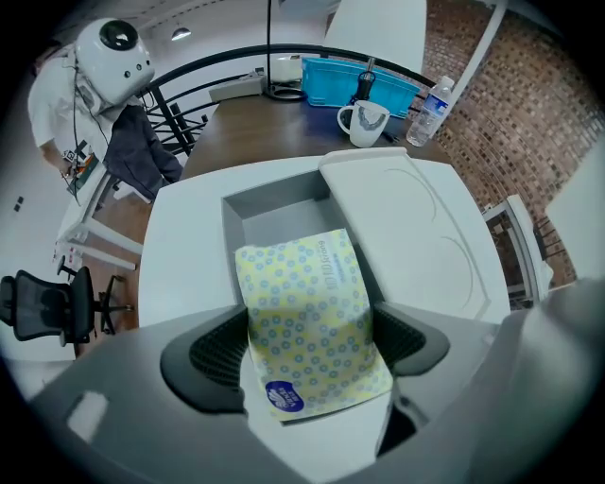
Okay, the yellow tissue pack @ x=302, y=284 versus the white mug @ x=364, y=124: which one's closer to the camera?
yellow tissue pack
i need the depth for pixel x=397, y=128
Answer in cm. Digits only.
37.4
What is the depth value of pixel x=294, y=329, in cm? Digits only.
7.3
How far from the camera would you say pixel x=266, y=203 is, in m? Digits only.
0.186
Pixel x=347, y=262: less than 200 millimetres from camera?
yes
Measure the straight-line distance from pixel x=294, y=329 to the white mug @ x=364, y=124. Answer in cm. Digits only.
35.5
